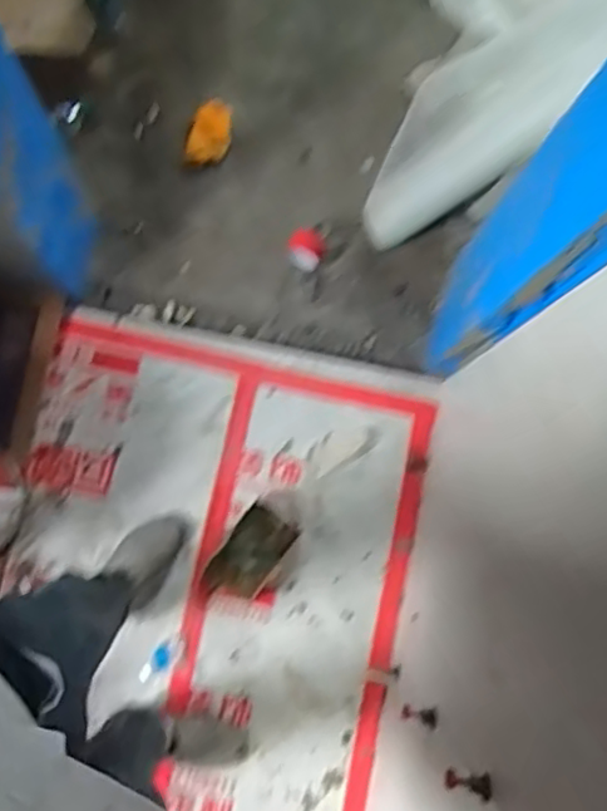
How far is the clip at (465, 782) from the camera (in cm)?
85.5
